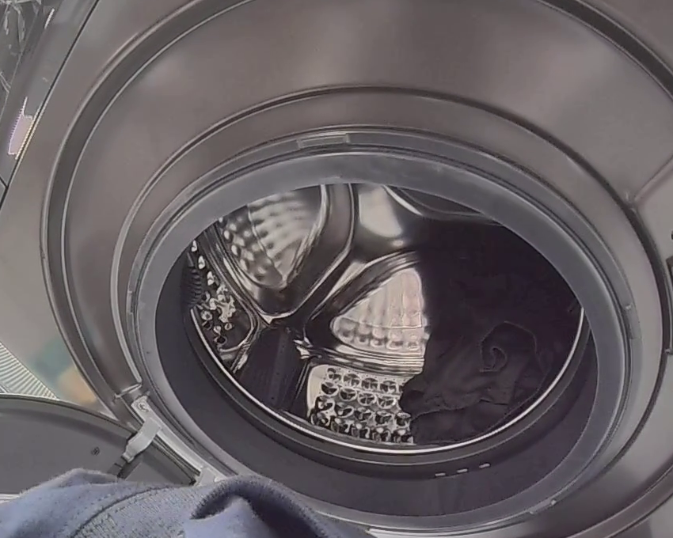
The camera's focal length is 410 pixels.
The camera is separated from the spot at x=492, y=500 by 285 mm.
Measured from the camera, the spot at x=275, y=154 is 183 mm away.
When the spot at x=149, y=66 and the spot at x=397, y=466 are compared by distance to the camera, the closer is the spot at x=149, y=66.
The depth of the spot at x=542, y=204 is 176 mm.
